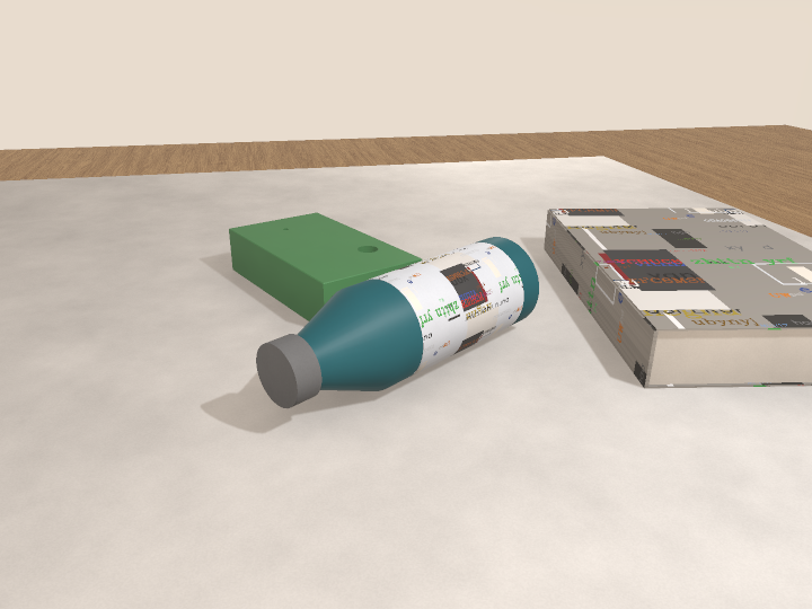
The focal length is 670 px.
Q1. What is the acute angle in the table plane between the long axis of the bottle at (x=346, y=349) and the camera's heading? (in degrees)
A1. approx. 44°

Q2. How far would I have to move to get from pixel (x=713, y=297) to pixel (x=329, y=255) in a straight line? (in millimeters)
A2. approx. 222 millimetres

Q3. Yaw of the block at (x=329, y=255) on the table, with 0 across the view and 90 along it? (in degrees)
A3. approx. 53°

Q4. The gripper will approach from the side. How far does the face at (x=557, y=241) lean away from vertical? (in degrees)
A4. approx. 0°

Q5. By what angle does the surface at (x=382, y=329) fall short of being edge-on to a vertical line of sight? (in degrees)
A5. approx. 32°

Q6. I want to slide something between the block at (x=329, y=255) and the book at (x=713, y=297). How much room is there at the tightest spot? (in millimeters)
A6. approx. 104 millimetres

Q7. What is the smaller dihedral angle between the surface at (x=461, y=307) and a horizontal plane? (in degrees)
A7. approx. 66°

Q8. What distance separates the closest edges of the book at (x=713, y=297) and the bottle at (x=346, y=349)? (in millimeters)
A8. approx. 41 millimetres

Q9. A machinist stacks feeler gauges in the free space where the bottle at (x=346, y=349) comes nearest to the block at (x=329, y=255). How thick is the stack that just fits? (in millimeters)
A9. approx. 24 millimetres

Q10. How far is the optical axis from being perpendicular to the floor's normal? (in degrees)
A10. approx. 24°

